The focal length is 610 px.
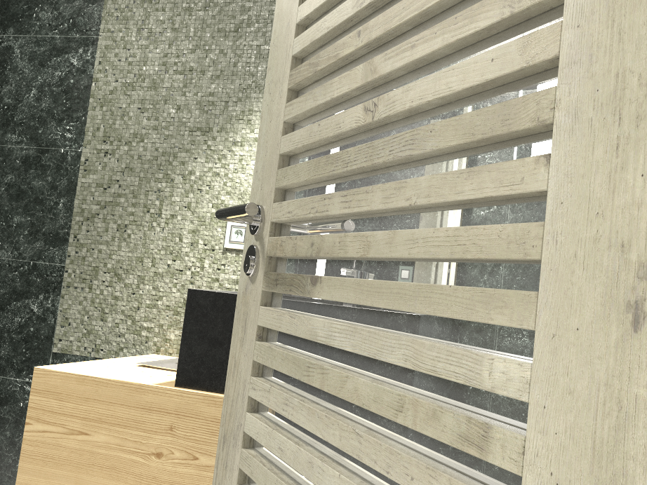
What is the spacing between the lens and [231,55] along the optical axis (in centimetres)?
290

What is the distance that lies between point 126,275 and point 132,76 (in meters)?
0.95

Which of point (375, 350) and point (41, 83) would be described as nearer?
point (375, 350)

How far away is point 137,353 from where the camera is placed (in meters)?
2.90

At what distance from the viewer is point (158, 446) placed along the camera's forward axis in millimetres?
2074

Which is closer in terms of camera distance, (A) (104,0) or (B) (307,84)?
(B) (307,84)

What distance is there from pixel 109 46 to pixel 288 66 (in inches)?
87.1

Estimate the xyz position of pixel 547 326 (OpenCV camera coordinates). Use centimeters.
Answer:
(20, 8, 52)

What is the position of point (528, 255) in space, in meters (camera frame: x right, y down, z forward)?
(0.19, 0.01, 0.56)

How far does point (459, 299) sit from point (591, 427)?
0.21 metres

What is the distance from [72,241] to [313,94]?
231 centimetres

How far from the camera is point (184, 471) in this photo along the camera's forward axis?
6.66ft

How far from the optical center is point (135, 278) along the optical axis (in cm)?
295

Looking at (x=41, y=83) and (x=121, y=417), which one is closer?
(x=121, y=417)

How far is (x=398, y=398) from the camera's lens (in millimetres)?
724

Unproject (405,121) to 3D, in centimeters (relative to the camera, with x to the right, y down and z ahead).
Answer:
(11, -17, 84)

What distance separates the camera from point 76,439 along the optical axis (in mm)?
2187

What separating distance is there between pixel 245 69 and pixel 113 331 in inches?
52.2

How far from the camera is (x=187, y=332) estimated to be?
2.11 metres

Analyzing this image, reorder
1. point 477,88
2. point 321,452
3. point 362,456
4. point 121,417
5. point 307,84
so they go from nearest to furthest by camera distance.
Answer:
point 477,88
point 362,456
point 321,452
point 307,84
point 121,417

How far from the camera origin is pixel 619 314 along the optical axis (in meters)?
0.46

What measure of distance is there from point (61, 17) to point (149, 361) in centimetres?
184

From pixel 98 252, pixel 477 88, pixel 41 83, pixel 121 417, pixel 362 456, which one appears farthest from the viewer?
pixel 41 83
